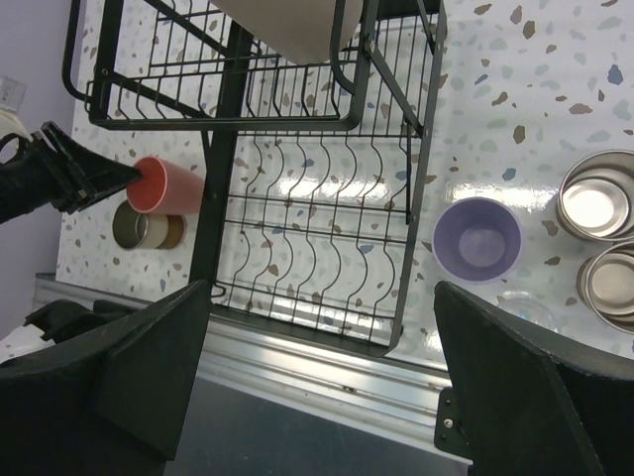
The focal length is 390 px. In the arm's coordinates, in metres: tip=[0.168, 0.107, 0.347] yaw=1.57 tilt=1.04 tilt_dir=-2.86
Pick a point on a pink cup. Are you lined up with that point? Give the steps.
Pink cup: pixel (168, 188)
Going straight down, the gripper lands at: (449, 285)
Gap right in the picture ≈ -0.339 m
Gap up in the picture ≈ 0.128 m
Picture right, in the arm's axes = (cos(yaw), sin(yaw)) = (cos(1.57), sin(1.57)) = (0.001, 1.000)
Picture up, in the arm's axes = (-sin(yaw), cos(yaw)) = (-1.000, 0.001)
Move = gap right × picture right + gap up × picture up = -0.339 × (0.001, 1.000) + 0.128 × (-1.000, 0.001) = (-0.128, -0.339) m
Target = tip + move = (0.168, 0.107) + (-0.128, -0.339) = (0.040, -0.232) m
Length of the move = √((-0.128)² + (-0.339)²) = 0.362 m
Lined up (within 0.02 m)? 0.362 ≥ 0.02, so no
